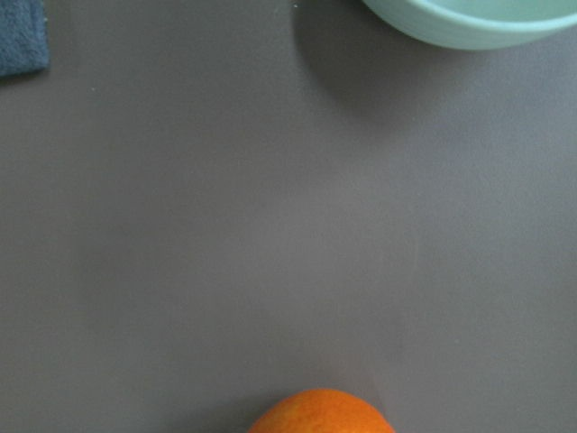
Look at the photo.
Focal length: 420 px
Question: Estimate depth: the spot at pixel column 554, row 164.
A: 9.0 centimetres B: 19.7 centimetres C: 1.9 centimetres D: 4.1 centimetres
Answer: B: 19.7 centimetres

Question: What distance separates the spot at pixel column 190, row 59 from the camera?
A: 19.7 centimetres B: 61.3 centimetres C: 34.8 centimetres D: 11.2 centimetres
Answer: A: 19.7 centimetres

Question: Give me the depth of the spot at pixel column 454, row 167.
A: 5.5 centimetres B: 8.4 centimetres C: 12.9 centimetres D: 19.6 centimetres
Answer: D: 19.6 centimetres

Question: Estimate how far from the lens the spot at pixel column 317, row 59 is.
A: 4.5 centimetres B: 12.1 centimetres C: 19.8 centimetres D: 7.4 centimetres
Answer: C: 19.8 centimetres

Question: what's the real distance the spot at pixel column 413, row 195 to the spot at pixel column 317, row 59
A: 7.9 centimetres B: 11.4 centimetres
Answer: A: 7.9 centimetres

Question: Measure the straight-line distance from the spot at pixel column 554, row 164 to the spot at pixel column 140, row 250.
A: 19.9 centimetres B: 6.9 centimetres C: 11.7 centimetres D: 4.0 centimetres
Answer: A: 19.9 centimetres

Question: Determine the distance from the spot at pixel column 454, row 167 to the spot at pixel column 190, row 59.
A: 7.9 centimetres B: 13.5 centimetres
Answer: B: 13.5 centimetres

